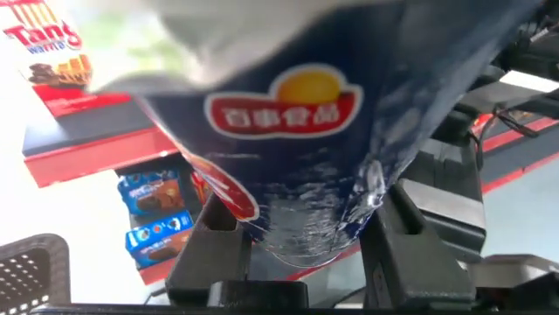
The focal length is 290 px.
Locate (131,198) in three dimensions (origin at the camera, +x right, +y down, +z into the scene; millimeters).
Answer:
(-322, 80, 625)

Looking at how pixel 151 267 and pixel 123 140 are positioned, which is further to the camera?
pixel 151 267

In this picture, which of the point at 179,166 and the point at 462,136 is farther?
the point at 179,166

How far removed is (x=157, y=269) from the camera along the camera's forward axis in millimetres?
655

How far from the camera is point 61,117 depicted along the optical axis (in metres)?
0.37

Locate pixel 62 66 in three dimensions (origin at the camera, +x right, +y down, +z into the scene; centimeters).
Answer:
(-25.1, -10.9, 33.1)

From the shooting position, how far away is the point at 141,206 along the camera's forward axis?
649 mm

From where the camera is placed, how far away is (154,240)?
596mm

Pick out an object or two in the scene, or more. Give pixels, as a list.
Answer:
- can [323,131]

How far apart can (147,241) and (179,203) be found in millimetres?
126

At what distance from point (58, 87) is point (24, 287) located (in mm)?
234

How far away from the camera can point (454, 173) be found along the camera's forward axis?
475 millimetres

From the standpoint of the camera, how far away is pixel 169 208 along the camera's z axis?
0.69 m

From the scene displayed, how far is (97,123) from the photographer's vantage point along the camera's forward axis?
0.37 meters

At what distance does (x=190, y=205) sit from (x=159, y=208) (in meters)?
0.07

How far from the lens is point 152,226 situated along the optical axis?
1.995 ft

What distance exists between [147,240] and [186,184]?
151mm
